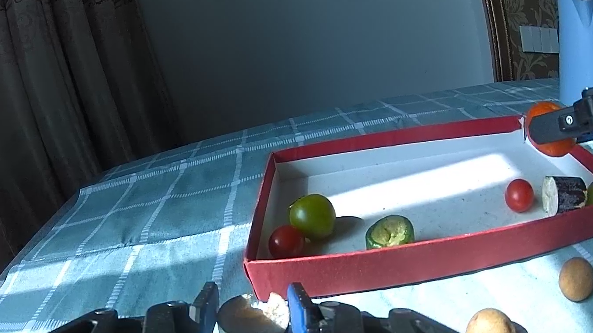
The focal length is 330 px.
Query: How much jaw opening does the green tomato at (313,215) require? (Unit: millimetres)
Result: About 35 mm, judging by the image.
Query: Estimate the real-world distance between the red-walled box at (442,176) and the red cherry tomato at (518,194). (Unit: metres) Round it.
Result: They're about 0.09 m apart.
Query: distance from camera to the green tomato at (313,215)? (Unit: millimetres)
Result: The green tomato at (313,215) sits about 234 mm away.
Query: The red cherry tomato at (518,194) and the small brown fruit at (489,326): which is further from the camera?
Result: The red cherry tomato is the more distant one.
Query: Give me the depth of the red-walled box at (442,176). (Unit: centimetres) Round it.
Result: Roughly 28 cm.
